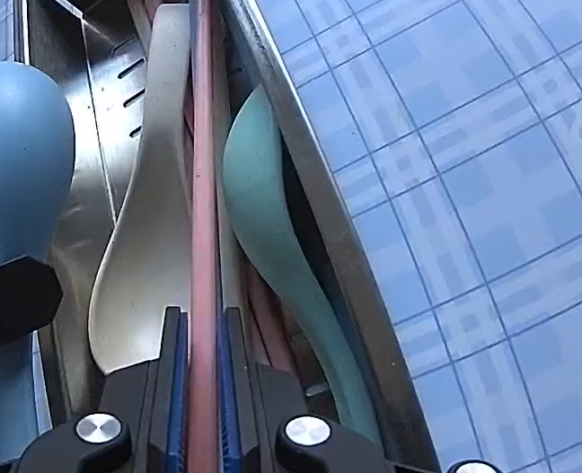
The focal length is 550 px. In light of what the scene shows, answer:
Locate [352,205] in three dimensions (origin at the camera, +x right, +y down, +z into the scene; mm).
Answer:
(18, -9, 165)

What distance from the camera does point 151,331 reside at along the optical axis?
0.160 metres

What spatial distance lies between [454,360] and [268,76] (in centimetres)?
8.9

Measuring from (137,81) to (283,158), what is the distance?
10.2 cm

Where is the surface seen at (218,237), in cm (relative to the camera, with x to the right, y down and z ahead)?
(-1.9, 0.0, 14.5)

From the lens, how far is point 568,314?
13.2 cm

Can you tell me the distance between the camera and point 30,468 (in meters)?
0.068

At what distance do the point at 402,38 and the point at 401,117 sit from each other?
29 mm

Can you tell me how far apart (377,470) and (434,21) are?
142mm

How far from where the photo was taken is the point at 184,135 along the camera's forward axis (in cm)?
17.7

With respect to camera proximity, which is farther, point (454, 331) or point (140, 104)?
point (140, 104)

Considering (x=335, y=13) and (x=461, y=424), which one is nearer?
(x=461, y=424)

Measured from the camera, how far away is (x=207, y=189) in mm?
142

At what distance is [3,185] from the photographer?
0.125 m

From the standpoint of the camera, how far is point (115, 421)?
0.080 m

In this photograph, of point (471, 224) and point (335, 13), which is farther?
point (335, 13)

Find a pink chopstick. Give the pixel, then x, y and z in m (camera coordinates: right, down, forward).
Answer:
(203, 212), at (-0.022, -0.006, 0.140)

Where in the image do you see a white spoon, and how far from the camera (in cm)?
(143, 212), 17.2 cm

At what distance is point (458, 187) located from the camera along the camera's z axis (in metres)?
0.153
